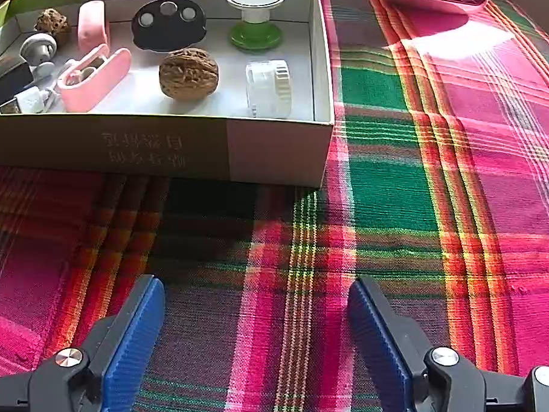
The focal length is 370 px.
[request] Compared with 69 mm, is the walnut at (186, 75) wider? Reply YES or NO.
[reply] NO.
[request] Which way must the walnut move to be centred horizontally in the photo, right or left?
[reply] Right.
